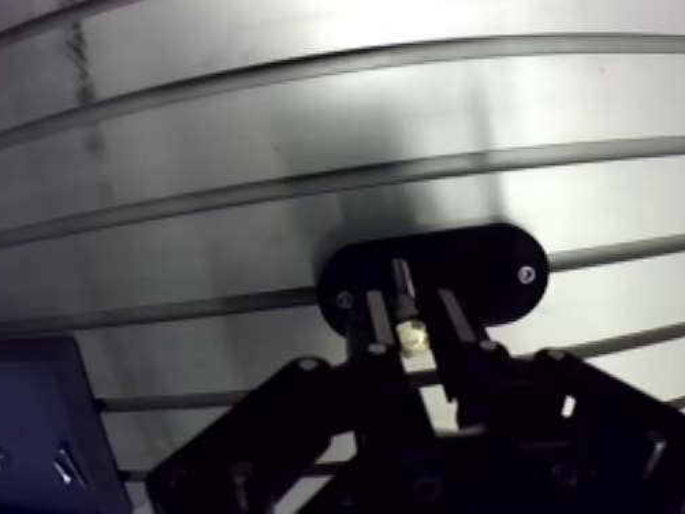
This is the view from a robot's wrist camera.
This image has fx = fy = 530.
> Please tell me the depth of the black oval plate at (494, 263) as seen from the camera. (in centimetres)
22.1 cm
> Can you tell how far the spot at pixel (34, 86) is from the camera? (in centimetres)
20.9 cm
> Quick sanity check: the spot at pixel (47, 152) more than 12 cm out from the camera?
yes
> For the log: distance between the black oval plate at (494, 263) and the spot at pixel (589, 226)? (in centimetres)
5.4 cm
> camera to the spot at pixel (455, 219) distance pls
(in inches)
9.0 in
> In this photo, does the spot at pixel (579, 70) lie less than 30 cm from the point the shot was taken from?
yes
